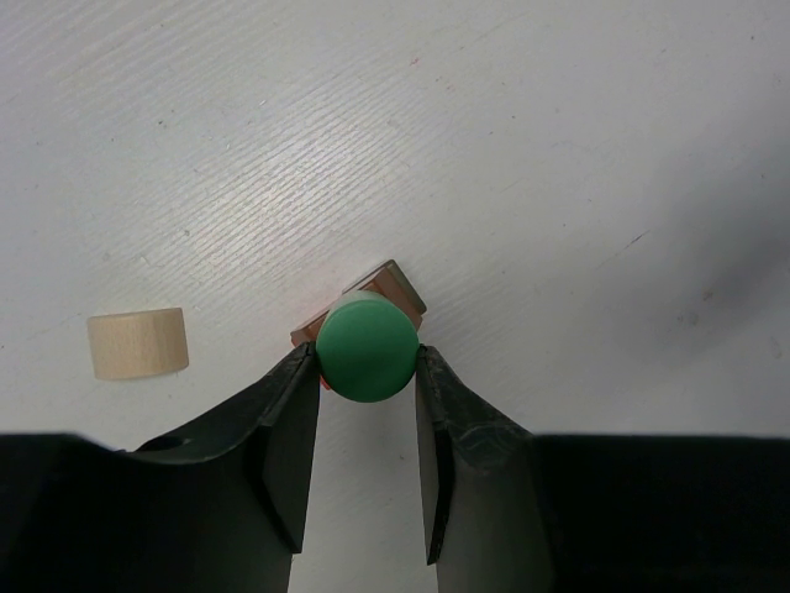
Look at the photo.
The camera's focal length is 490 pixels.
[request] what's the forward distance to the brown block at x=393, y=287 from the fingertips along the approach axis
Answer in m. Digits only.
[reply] 0.058
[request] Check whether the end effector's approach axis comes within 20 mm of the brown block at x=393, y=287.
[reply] Nope
